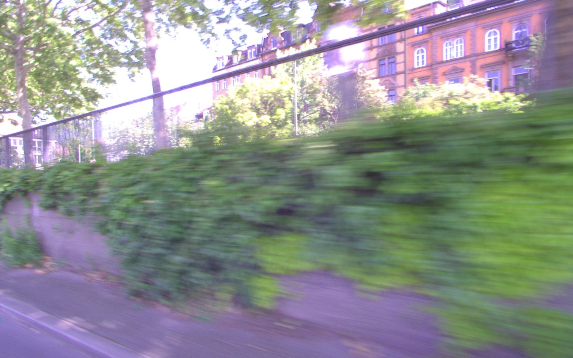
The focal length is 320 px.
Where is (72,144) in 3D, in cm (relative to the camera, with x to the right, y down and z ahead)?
(-400, -61, 611)

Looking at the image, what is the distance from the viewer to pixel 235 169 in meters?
3.08

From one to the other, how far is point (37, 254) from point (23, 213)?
57.3 inches

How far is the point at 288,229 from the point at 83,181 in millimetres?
3695

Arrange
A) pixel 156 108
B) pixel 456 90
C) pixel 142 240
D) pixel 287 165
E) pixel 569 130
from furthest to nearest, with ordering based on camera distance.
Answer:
1. pixel 156 108
2. pixel 142 240
3. pixel 287 165
4. pixel 456 90
5. pixel 569 130

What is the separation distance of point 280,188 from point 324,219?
1.64 ft

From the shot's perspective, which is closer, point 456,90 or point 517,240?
point 517,240

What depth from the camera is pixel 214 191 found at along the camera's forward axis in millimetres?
3027

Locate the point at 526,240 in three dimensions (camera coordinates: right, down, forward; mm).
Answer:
(1651, 406, 2212)

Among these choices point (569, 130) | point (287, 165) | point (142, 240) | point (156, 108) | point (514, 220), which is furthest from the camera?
point (156, 108)

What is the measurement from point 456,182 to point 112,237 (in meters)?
4.16

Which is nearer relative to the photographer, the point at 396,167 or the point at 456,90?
the point at 396,167

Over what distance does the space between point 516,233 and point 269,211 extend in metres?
1.86

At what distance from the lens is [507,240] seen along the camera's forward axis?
2201mm

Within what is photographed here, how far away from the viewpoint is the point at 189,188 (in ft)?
11.3

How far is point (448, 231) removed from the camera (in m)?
2.21

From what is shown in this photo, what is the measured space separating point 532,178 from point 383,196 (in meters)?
1.03

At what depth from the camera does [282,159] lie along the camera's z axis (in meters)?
3.24

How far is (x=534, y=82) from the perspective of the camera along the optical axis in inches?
92.7

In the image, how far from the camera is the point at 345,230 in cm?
264

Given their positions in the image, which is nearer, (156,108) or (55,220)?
(156,108)

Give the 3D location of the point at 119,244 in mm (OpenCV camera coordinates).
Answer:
(-2155, 813, 4151)

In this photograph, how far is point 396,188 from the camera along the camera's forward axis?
2.47 metres
